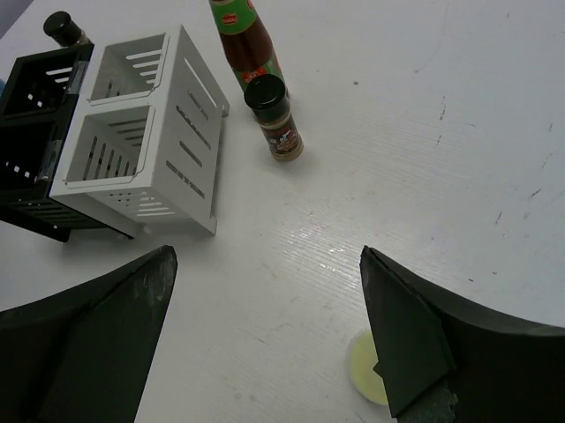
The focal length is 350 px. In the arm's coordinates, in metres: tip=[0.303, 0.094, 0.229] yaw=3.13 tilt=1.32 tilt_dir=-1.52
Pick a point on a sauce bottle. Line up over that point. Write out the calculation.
Sauce bottle: at (244, 35)
Going straight down, the gripper lands at: (326, 320)
Offset right in the picture ~ -0.054 m
Offset up in the picture ~ 0.256 m
Picture right, in the arm's axes = (cos(yaw), sin(yaw)) = (cos(3.13), sin(3.13)) = (-1.000, 0.012)
Picture up, in the arm's axes = (-sin(yaw), cos(yaw)) = (-0.012, -1.000)
Move = offset right * picture right + offset up * picture up = -0.054 * (-1.000, 0.012) + 0.256 * (-0.012, -1.000) = (0.051, -0.257) m
New position = tip + move = (0.303, 0.094) + (0.051, -0.257) = (0.354, -0.163) m
Length of the move = sqrt(0.051**2 + (-0.257)**2) = 0.262 m
Lined up already (within 0.02 m)? 0.262 >= 0.02, so no
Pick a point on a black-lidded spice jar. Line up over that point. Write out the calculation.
Black-lidded spice jar: at (266, 92)
Going straight down, the gripper lands at: (326, 320)
Offset right in the picture ~ -0.034 m
Offset up in the picture ~ 0.196 m
Picture right, in the arm's axes = (cos(yaw), sin(yaw)) = (cos(3.13), sin(3.13)) = (-1.000, 0.012)
Picture up, in the arm's axes = (-sin(yaw), cos(yaw)) = (-0.012, -1.000)
Move = offset right * picture right + offset up * picture up = -0.034 * (-1.000, 0.012) + 0.196 * (-0.012, -1.000) = (0.032, -0.196) m
New position = tip + move = (0.303, 0.094) + (0.032, -0.196) = (0.335, -0.102) m
Length of the move = sqrt(0.032**2 + (-0.196)**2) = 0.199 m
Lined up already (within 0.02 m)? 0.199 >= 0.02, so no
